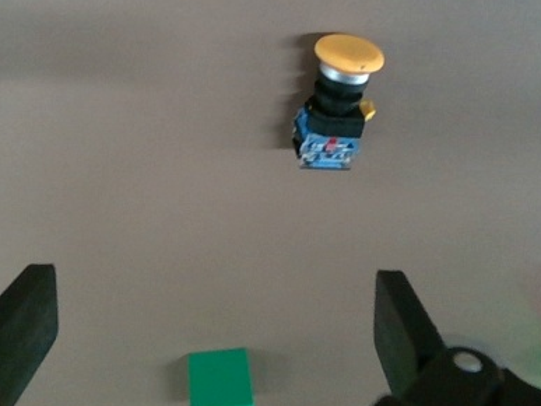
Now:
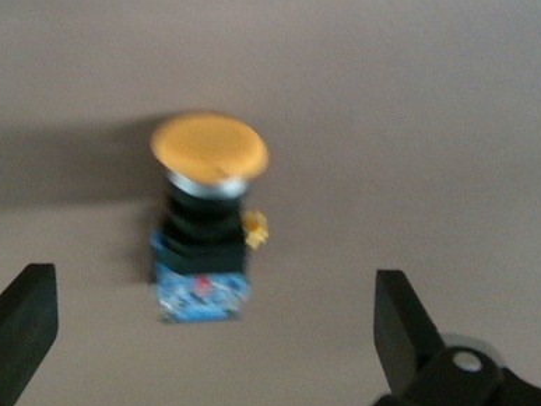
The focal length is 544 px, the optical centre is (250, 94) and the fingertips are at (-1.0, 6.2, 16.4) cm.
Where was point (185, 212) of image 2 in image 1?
[326, 91]
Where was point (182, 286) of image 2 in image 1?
[317, 143]
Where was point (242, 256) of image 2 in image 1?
[360, 127]
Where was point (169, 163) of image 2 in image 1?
[324, 58]
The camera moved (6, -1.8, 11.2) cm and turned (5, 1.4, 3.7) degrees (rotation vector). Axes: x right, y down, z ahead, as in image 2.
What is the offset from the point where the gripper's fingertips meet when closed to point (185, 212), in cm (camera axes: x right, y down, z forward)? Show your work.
Match in image 1: (326, 91)
Lens distortion: small
Corrected for the turn = (326, 91) rotated by (-5, -1.4, -3.7) degrees = (314, 134)
Shift in x = 314 − 185 = 129 px
Pixels from centre = 314 − 250 = 64 px
Depth = (focal length × move right − pixels from centre × move ahead) ÷ shift = (544 × 6 − 64 × 11.2) ÷ 129 = (3264 − 716.8) ÷ 129 = 2547.2 ÷ 129 = 19.7 cm
Right of the camera = (x − centre x) × depth ÷ focal length = (185 − 250) × 19.7 ÷ 544 = -2.4 cm
Down from the camera = (y − centre y) × depth ÷ focal length = (212 − 94) × 19.7 ÷ 544 = 4.3 cm
From the fingertips = (right, down, depth) − fingertips = (-2.4, 4.3, 19.7) − (-1.0, 6.2, 16.4) = (-1.4, -1.9, 3.3) cm
Between the fingers? no
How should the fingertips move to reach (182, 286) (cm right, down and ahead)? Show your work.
Match in image 1: (317, 143)
Lens distortion: small
Corrected for the turn = (317, 143) rotated by (-5, -1.4, -3.7) degrees = (309, 187)
Shift in x = 309 − 182 = 127 px
Pixels from centre = 309 − 250 = 59 px
Depth = (focal length × move right − pixels from centre × move ahead) ÷ shift = (544 × 6 − 59 × 11.2) ÷ 127 = (3264 − 660.8) ÷ 127 = 2603.2 ÷ 127 = 20.5 cm
Right of the camera = (x − centre x) × depth ÷ focal length = (182 − 250) × 20.5 ÷ 544 = -2.6 cm
Down from the camera = (y − centre y) × depth ÷ focal length = (286 − 94) × 20.5 ÷ 544 = 7.2 cm
From the fingertips = (right, down, depth) − fingertips = (-2.6, 7.2, 20.5) − (-1.0, 6.2, 16.4) = (-1.6, 1.0, 4.1) cm
Between the fingers? no
